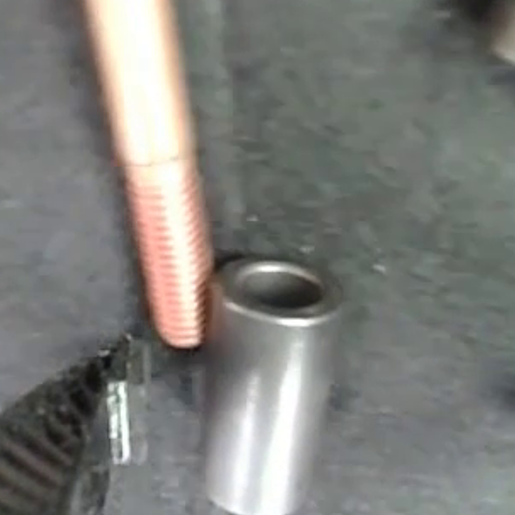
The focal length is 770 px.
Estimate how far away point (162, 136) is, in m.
0.105
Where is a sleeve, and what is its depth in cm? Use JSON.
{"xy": [272, 384], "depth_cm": 11.6}
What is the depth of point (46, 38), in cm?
10.4
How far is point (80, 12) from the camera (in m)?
0.102
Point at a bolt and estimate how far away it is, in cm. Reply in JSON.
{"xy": [136, 96], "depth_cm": 10.1}
